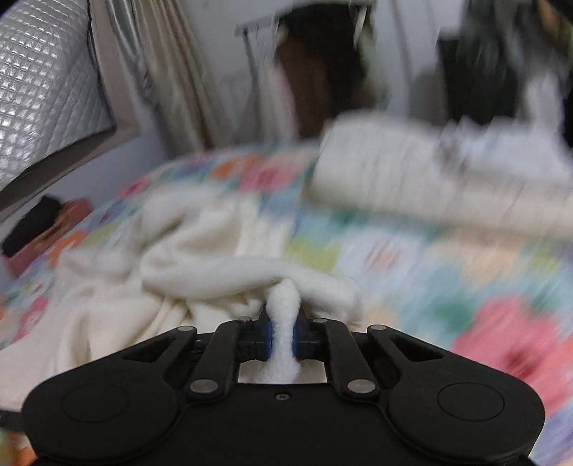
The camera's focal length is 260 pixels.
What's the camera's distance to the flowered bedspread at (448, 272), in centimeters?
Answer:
28.8 cm from the camera.
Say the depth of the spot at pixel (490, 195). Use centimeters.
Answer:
I'd estimate 30.3 cm.
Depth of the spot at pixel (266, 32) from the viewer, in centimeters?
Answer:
94.2 cm.
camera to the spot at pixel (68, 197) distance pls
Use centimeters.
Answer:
Roughly 99.2 cm from the viewpoint.
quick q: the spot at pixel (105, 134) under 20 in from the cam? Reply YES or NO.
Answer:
NO
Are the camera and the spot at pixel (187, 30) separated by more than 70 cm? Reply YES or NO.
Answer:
YES
